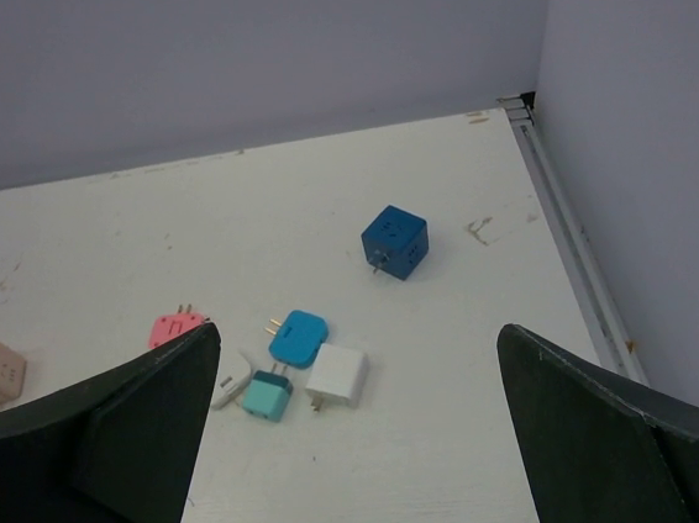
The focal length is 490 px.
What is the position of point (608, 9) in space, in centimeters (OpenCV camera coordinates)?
(28.2, -27.5, 52.6)

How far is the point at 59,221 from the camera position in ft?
2.659

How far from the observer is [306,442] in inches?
19.81

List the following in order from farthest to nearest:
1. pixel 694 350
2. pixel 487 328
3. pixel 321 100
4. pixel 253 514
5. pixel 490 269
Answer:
pixel 321 100
pixel 490 269
pixel 487 328
pixel 253 514
pixel 694 350

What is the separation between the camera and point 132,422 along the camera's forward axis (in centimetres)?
9.5

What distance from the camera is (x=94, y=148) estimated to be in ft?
2.886

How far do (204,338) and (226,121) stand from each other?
2.526 feet

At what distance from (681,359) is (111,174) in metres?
0.882

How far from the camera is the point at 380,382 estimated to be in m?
0.530

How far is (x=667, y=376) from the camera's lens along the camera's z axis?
473 mm

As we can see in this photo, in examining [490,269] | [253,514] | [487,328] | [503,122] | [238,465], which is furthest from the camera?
[503,122]

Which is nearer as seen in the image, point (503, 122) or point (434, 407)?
point (434, 407)

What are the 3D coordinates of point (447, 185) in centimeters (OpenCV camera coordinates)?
(14.2, -10.9, 70.2)

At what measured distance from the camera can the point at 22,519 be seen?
0.215ft

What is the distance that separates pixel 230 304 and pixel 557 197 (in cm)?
46.3

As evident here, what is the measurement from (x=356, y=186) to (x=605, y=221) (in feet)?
1.127

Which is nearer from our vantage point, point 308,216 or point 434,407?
point 434,407

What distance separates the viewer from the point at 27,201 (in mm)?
860

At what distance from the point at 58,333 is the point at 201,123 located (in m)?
0.408

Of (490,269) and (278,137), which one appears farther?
(278,137)

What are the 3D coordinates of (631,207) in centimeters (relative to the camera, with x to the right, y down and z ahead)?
(30.7, -5.8, 51.8)

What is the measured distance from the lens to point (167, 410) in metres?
0.112

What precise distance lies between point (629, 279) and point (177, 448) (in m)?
0.556
